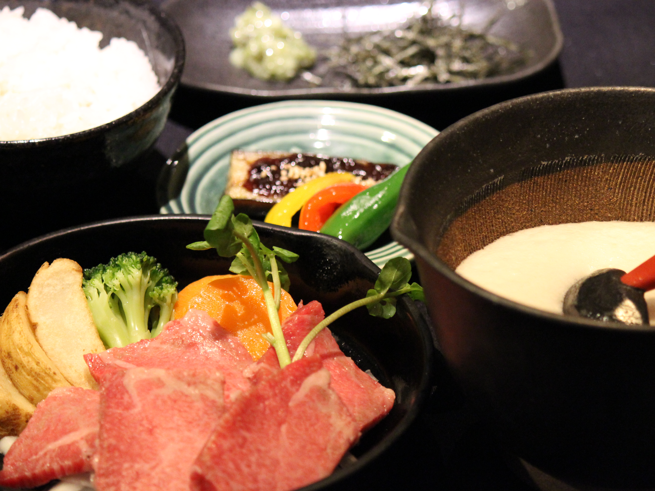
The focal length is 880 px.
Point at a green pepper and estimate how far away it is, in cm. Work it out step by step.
Position in the image: (367, 212)
Edge pixels: (337, 237), (409, 164)
Apparent size = √((409 − 337)² + (237 − 164)²) = 103 px
Real size ≈ 4.9 cm
Distance = focal length × real size / apparent size = 880 × 4.9 / 103 = 41.9 cm
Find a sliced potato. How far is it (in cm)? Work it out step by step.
Position in the image: (64, 319)
Edge pixels: (49, 265), (83, 387)
Apparent size = √((83 − 49)² + (387 − 265)²) = 127 px
Real size ≈ 4.7 cm
Distance = focal length × real size / apparent size = 880 × 4.7 / 127 = 32.6 cm
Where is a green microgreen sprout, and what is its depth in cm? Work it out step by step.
Position in the image: (268, 269)
Edge pixels: (196, 242), (424, 299)
Apparent size = √((424 − 196)² + (299 − 242)²) = 235 px
Real size ≈ 8.7 cm
Distance = focal length × real size / apparent size = 880 × 8.7 / 235 = 32.6 cm
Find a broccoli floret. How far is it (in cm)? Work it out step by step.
Position in the image: (129, 298)
Edge pixels: (104, 344), (153, 257)
Apparent size = √((153 − 104)² + (344 − 257)²) = 100 px
Real size ≈ 3.9 cm
Distance = focal length × real size / apparent size = 880 × 3.9 / 100 = 34.3 cm
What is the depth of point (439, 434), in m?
0.32
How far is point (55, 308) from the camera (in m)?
0.33
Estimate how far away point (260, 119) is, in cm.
50.1
